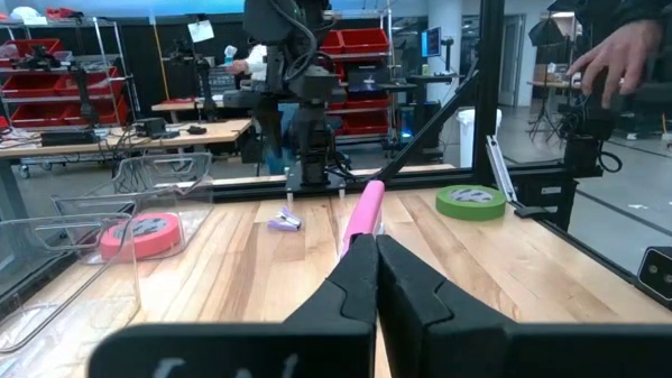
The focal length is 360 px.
Which has the lower depth value, the surface at 245,302 or the surface at 145,33?
=> surface at 245,302
Tell me which of the surface at 412,149 and the surface at 155,28 sits nearer to the lens.
=> surface at 412,149
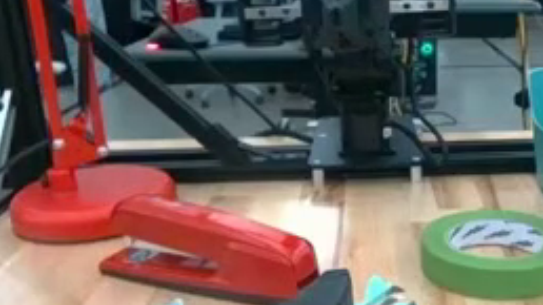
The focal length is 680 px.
Tell me which of the surface at 476,24 and the surface at 114,184 sits nearer to the lens.
=> surface at 114,184
